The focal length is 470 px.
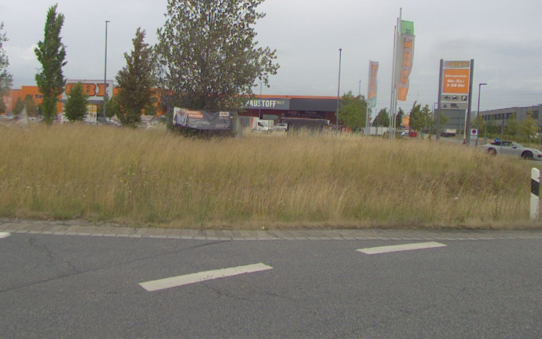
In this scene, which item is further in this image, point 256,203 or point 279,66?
point 279,66

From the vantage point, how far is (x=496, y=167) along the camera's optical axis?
656 inches

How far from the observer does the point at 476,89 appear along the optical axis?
37955mm

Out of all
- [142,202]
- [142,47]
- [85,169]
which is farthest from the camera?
[142,47]

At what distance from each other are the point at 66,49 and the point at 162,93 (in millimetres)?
5918

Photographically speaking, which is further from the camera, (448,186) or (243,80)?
(243,80)

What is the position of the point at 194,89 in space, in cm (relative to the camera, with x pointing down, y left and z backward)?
(-437, 438, -2603)

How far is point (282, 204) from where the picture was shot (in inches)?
332

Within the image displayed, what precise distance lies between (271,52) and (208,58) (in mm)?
4225

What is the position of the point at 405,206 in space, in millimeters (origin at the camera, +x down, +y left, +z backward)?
(668, -2538, -9437)

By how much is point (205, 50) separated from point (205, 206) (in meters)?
18.6

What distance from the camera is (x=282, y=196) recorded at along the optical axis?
371 inches

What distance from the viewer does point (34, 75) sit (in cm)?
2340

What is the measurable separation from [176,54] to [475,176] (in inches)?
585

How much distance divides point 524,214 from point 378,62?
167 ft

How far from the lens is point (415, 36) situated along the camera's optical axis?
32.5 meters

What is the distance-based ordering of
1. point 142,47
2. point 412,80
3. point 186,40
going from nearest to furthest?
point 186,40 < point 142,47 < point 412,80

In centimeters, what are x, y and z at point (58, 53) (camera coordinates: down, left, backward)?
(-580, 1113, -2295)

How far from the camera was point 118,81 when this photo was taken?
1095 inches

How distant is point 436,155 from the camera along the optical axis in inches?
599

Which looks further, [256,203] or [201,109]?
[201,109]

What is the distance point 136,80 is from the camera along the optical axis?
27511mm

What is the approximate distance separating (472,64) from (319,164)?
3026 cm
